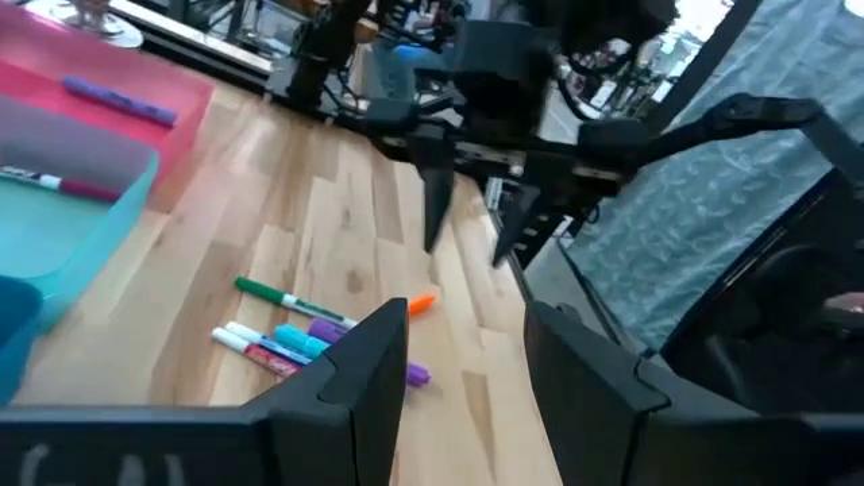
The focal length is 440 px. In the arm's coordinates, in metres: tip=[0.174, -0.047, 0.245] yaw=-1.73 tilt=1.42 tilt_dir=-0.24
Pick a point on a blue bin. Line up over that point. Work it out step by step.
Blue bin: pixel (24, 301)
Spot straight below the gripper: below the image
Error right in the image ≈ -0.189 m
Error up in the image ≈ 0.119 m
Image right, in the arm's axes = (cos(yaw), sin(yaw)) = (cos(-1.73), sin(-1.73)) = (-0.159, -0.987)
Image up, in the arm's axes = (-sin(yaw), cos(yaw)) = (0.987, -0.159)
Move = error right × image right + error up × image up = -0.189 × (-0.159, -0.987) + 0.119 × (0.987, -0.159) = (0.148, 0.168) m
Goal = tip + move = (0.174, -0.047) + (0.148, 0.168) = (0.322, 0.121) m
Distance to move = √(0.148² + 0.168²) = 0.224 m
Already lined up (within 0.02 m)? 0.224 ≥ 0.02, so no
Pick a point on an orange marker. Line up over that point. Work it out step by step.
Orange marker: pixel (421, 303)
Spot straight below the gripper: below the image
Error right in the image ≈ 0.079 m
Error up in the image ≈ 0.317 m
Image right, in the arm's axes = (cos(yaw), sin(yaw)) = (cos(-1.73), sin(-1.73)) = (-0.159, -0.987)
Image up, in the arm's axes = (-sin(yaw), cos(yaw)) = (0.987, -0.159)
Move = error right × image right + error up × image up = 0.079 × (-0.159, -0.987) + 0.317 × (0.987, -0.159) = (0.300, -0.128) m
Goal = tip + move = (0.174, -0.047) + (0.300, -0.128) = (0.474, -0.175) m
Distance to move = √(0.300² + (-0.128)²) = 0.326 m
Already lined up (within 0.02 m)? 0.326 ≥ 0.02, so no
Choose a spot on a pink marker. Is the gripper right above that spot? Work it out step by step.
Pink marker: pixel (226, 338)
Spot straight below the gripper: below the image
Error right in the image ≈ -0.089 m
Error up in the image ≈ 0.186 m
Image right, in the arm's axes = (cos(yaw), sin(yaw)) = (cos(-1.73), sin(-1.73)) = (-0.159, -0.987)
Image up, in the arm's axes = (-sin(yaw), cos(yaw)) = (0.987, -0.159)
Move = error right × image right + error up × image up = -0.089 × (-0.159, -0.987) + 0.186 × (0.987, -0.159) = (0.198, 0.058) m
Goal = tip + move = (0.174, -0.047) + (0.198, 0.058) = (0.372, 0.011) m
Distance to move = √(0.198² + 0.058²) = 0.206 m
Lined up (within 0.02 m)? 0.206 ≥ 0.02, so no
